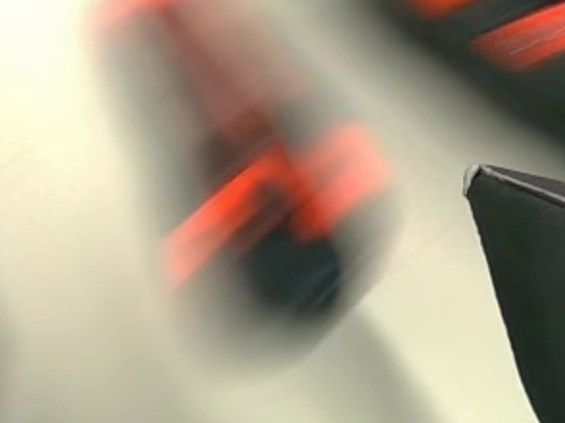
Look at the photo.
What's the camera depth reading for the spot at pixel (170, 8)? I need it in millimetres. 218 mm.
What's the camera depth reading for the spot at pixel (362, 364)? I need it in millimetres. 148 mm.
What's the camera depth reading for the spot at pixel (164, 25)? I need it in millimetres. 208 mm.
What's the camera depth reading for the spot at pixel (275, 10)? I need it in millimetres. 237 mm.
